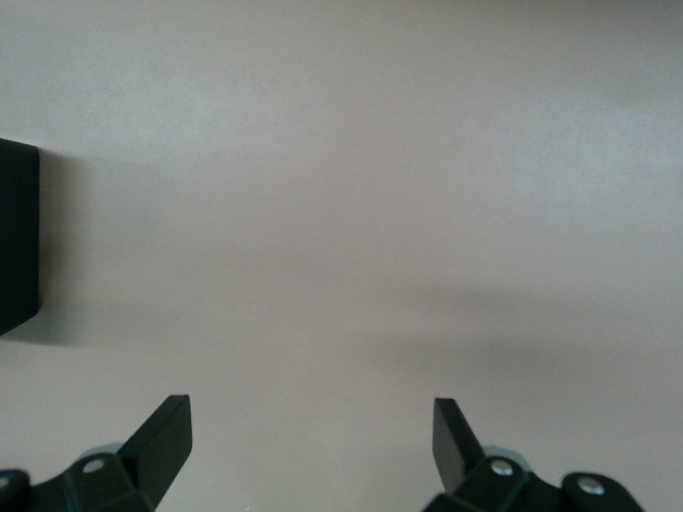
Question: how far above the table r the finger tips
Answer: 384 mm.

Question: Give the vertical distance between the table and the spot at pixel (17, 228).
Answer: 43 mm.

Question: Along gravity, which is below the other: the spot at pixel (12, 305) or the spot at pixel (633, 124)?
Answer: The spot at pixel (633, 124).

